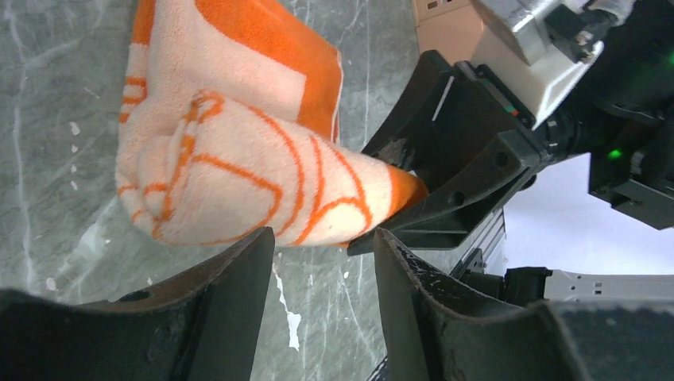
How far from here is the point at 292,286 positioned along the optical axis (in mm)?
302

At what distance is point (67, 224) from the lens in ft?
0.590

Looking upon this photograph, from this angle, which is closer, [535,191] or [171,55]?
[171,55]

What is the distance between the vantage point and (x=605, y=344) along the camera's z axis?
0.031 meters

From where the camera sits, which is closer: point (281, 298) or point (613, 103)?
point (613, 103)

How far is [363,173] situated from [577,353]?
0.533 feet

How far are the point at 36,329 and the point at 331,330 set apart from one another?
333 millimetres

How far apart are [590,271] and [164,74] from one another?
884mm

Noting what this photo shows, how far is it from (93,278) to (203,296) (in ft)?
0.518

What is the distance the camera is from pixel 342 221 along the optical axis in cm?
18.7

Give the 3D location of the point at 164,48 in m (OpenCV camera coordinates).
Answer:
(-0.095, -0.079, 0.187)

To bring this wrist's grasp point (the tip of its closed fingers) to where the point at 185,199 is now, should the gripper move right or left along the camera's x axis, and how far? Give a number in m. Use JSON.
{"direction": "left", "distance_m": 0.057}

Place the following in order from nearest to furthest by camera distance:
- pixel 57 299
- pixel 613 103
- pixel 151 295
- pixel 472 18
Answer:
1. pixel 151 295
2. pixel 57 299
3. pixel 613 103
4. pixel 472 18

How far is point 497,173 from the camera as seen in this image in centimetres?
17.4

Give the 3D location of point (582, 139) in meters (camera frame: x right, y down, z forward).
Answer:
(0.161, -0.035, 0.221)

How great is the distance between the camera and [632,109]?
0.196m

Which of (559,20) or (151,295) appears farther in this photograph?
(559,20)

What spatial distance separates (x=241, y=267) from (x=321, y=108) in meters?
0.223

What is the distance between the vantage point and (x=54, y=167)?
0.577 feet

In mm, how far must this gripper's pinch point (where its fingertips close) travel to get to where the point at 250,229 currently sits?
35

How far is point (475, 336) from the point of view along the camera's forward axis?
0.151 feet

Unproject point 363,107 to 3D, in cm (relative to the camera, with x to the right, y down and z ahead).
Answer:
(3.1, -9.5, 38.4)

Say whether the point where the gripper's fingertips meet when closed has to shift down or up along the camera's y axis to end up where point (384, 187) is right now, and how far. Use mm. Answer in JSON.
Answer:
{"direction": "up", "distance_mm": 20}

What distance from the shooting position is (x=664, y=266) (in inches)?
25.67

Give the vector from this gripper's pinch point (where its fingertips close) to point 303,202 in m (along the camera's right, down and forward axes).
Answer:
(-0.010, -0.013, 0.018)

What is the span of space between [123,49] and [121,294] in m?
0.144

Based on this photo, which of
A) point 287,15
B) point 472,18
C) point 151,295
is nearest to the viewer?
point 151,295
